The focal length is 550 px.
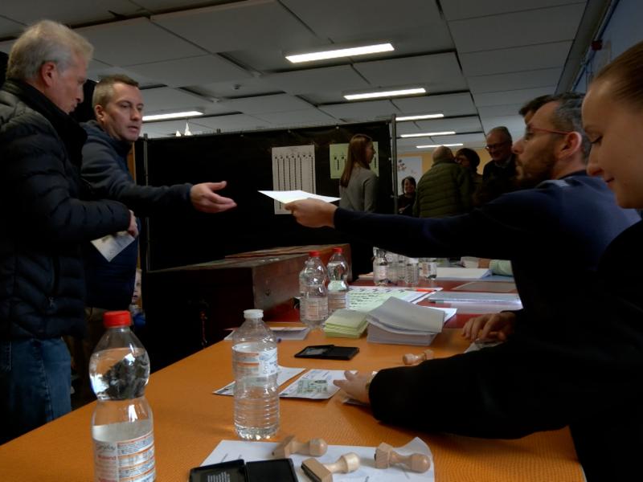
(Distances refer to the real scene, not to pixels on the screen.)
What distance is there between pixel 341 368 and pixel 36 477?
70cm

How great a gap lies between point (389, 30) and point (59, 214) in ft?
14.2

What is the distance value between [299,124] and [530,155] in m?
7.96

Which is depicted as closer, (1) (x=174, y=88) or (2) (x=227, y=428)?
(2) (x=227, y=428)

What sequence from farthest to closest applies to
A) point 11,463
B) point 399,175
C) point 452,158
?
point 399,175 → point 452,158 → point 11,463

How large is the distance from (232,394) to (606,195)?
995mm

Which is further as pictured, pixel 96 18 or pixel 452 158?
pixel 452 158

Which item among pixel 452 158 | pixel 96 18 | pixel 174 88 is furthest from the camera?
pixel 174 88

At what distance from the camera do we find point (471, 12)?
14.7ft

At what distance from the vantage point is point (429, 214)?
514 centimetres

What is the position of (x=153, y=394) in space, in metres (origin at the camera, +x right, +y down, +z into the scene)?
(-0.35, 0.32, 1.13)

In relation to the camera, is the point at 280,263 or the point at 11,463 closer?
the point at 11,463

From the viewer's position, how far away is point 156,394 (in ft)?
3.70

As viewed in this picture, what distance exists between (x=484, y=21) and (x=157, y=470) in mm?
4744

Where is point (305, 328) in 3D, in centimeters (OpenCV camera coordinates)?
(-5, 27, 167)

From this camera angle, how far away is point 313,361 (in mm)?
1366

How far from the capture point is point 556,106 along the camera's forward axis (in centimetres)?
153

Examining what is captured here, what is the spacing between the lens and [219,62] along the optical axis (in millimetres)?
5492

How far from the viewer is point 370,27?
4736 millimetres

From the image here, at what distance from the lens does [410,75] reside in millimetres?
6620

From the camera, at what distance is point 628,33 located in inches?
153

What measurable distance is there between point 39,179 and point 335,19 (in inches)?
146

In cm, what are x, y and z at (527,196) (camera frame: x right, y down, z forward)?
(49, -11, 134)
